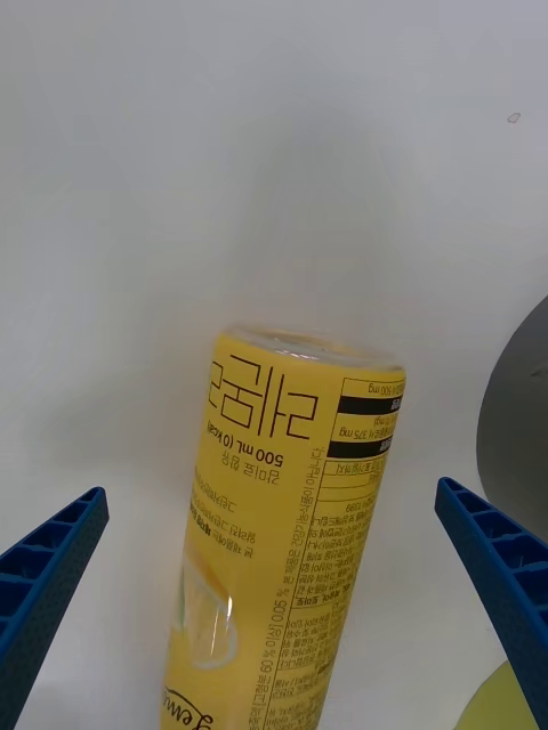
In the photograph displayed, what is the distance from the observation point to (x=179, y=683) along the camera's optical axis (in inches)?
5.90

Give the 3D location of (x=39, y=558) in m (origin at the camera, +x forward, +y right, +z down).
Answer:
(0.109, -0.057, 0.047)

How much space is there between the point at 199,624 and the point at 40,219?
0.466 feet

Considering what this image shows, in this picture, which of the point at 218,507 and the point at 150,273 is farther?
the point at 150,273

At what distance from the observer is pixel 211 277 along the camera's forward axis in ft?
0.55

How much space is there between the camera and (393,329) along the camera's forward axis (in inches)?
7.59

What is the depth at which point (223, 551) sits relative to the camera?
13.4cm

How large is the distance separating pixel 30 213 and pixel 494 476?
224 mm

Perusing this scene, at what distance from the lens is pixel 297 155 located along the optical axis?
0.17 metres

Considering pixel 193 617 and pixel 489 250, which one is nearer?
pixel 193 617

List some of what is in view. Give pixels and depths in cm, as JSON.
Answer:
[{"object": "yellow bottle", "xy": [290, 535], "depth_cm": 12.9}]

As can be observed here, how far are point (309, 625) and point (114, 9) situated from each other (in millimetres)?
202

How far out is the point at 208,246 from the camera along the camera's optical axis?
0.537 ft

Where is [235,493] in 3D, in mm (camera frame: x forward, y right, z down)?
(130, -11, 37)

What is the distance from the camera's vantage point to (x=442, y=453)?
21.7cm

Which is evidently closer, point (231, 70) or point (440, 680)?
point (231, 70)

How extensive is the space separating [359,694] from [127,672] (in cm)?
12.7

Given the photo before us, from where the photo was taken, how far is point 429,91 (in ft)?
0.57
